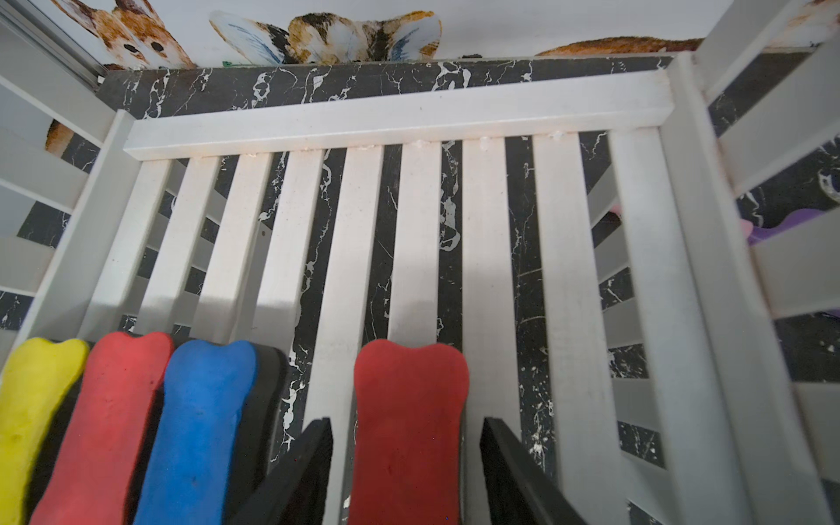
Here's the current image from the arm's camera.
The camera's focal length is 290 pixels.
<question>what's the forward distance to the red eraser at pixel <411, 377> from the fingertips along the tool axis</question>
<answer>0.8 cm</answer>
